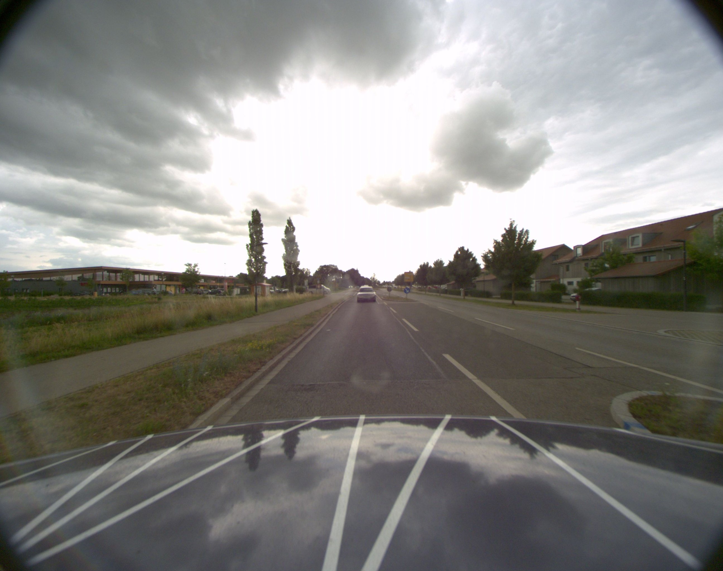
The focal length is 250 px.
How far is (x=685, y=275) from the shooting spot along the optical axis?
58.4ft

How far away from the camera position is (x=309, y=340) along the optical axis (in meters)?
7.85

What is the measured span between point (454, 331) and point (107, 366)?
9.34 metres

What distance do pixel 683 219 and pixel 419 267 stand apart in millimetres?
37685

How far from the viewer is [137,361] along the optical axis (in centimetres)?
573

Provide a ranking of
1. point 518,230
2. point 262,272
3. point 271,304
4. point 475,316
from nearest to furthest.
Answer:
point 475,316, point 271,304, point 518,230, point 262,272

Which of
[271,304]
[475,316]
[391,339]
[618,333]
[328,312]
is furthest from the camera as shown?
[271,304]

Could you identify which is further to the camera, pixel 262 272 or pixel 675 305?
pixel 262 272

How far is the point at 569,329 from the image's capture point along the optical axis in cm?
941

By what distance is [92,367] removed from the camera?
542 cm

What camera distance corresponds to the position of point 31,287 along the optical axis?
227 feet

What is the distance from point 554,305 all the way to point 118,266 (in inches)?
3972

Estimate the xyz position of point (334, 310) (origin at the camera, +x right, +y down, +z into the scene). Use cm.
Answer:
(-184, 146, 1658)

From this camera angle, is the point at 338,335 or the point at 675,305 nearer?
the point at 338,335

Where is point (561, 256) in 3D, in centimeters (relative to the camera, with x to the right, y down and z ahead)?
(4078, -644, 5214)

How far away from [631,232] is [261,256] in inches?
2426

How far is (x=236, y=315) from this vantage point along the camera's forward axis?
1297cm

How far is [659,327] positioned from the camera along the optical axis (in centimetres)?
1052

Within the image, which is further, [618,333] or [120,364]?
[618,333]

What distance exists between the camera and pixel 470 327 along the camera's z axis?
9571mm

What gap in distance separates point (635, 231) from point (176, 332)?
55.2m

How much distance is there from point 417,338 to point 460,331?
2.04 meters

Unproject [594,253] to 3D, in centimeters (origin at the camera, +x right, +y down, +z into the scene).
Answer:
(3553, -531, 3897)
